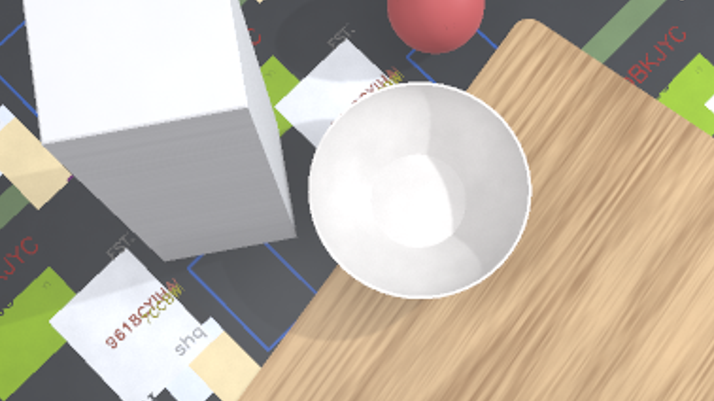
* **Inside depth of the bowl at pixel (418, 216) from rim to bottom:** 3 centimetres
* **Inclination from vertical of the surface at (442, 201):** 90 deg
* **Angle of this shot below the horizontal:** 77 deg
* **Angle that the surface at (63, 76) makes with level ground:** 0 deg
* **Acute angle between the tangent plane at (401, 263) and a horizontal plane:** 36 deg
